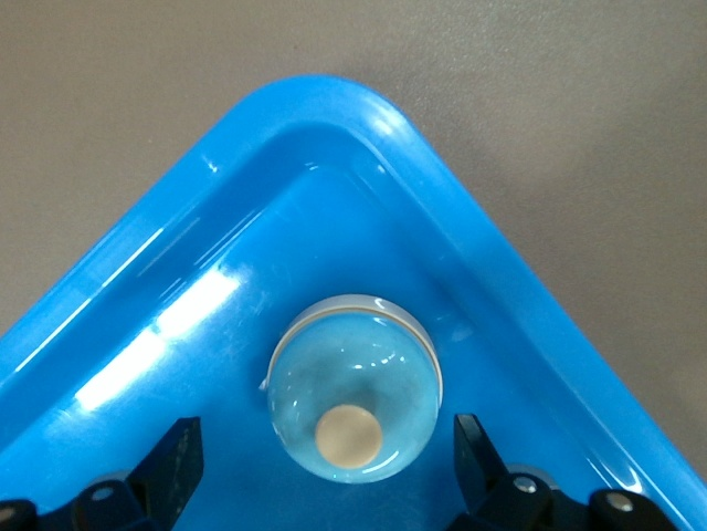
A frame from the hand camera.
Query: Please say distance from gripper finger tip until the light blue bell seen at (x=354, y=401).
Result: approx. 4.1 centimetres
